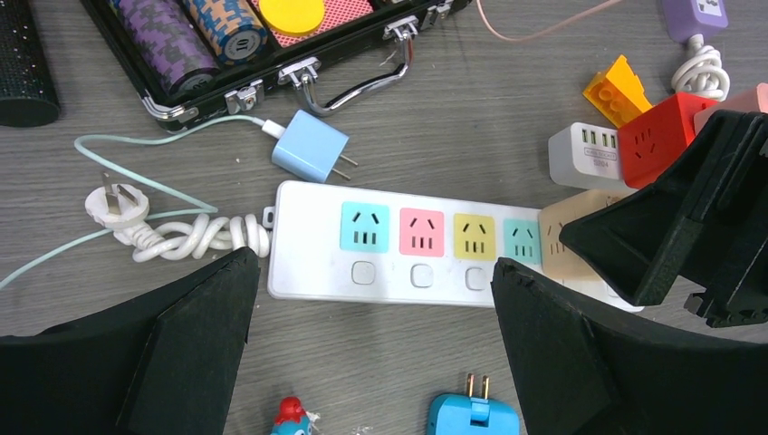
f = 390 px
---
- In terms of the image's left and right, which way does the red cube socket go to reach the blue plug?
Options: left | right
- left
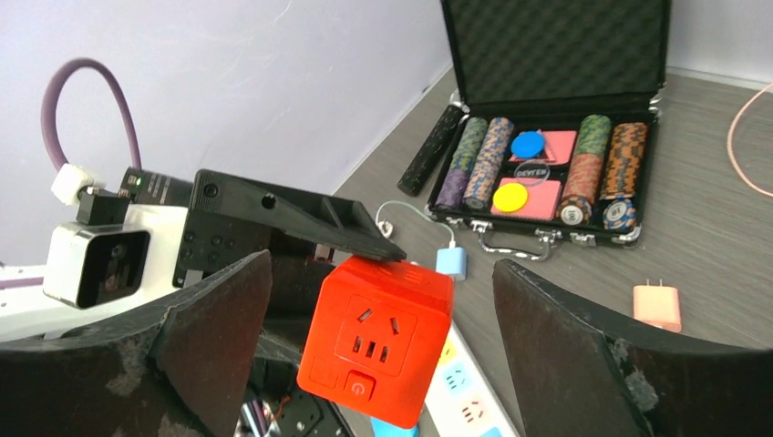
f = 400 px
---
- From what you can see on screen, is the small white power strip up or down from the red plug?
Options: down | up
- down
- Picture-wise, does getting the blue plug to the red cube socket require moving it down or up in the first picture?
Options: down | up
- up
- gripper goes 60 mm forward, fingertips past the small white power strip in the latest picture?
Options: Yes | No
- Yes
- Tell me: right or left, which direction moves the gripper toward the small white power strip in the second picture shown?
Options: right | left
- right
